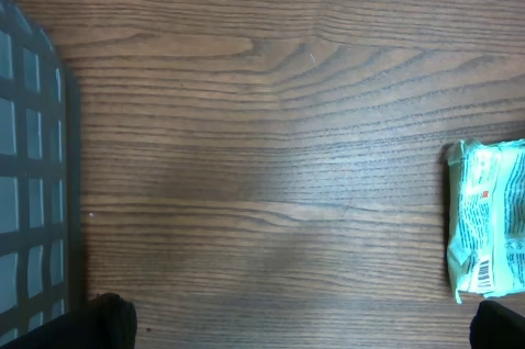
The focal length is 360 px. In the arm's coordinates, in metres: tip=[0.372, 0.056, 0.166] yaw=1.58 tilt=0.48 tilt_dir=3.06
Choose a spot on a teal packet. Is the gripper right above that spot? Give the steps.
Teal packet: at (502, 172)
Where the gripper would land: (287, 240)
Offset right in the picture: about 0.150 m
Offset up in the picture: about 0.052 m
Picture right, in the arm's axes = (cos(yaw), sin(yaw)) = (cos(1.58), sin(1.58)) = (-0.009, 1.000)
Picture up, in the arm's axes = (-sin(yaw), cos(yaw)) = (-1.000, -0.009)
Move = offset right * picture right + offset up * picture up = 0.150 * (-0.009, 1.000) + 0.052 * (-1.000, -0.009) = (-0.053, 0.150) m
Goal = tip + move = (0.372, 0.056) + (-0.053, 0.150) = (0.319, 0.206) m
Distance to move = sqrt((-0.053)^2 + 0.150^2) = 0.159 m
Lined up (within 0.02 m)? 0.159 >= 0.02, so no
